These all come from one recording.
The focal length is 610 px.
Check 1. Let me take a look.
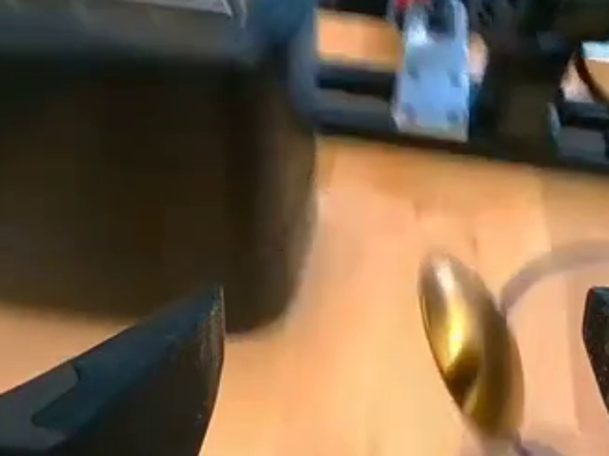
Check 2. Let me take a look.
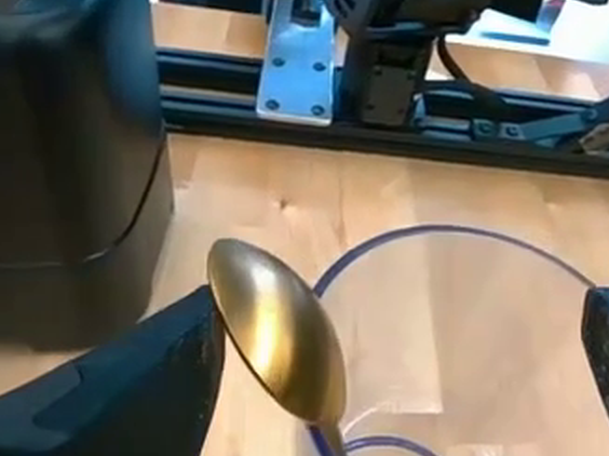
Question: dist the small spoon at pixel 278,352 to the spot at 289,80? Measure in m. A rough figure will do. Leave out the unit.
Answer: 0.35

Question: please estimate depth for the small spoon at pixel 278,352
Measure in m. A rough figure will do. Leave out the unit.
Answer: 0.10

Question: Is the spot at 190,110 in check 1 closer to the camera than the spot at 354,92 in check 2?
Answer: yes

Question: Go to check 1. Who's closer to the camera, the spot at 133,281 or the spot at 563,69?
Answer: spot at 133,281

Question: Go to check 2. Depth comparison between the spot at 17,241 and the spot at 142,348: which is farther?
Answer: spot at 17,241

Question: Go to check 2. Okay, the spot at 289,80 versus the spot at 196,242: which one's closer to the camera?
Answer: spot at 196,242

